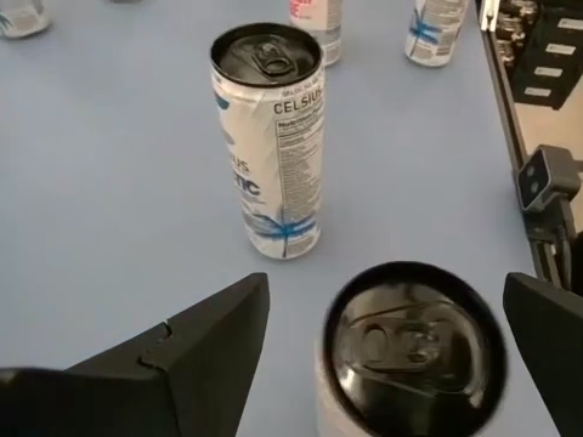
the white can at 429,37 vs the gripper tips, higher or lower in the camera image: higher
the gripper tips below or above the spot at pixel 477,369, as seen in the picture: above
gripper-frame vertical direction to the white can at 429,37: up
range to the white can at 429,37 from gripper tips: 423 mm
